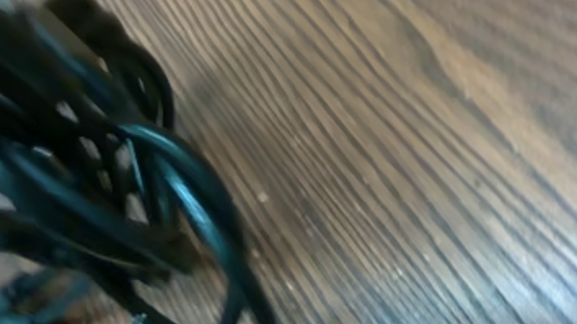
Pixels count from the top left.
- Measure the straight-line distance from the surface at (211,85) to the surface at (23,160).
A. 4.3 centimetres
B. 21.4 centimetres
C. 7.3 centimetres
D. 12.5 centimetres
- D
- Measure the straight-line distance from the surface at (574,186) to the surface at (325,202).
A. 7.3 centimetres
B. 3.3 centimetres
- A
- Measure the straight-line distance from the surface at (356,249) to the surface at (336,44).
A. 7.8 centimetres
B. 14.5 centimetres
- A
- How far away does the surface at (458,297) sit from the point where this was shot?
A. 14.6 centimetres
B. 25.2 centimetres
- A
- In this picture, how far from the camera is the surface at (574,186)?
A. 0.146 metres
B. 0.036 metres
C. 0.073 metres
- A
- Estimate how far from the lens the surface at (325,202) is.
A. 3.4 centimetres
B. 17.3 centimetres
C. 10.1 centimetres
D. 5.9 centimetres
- B
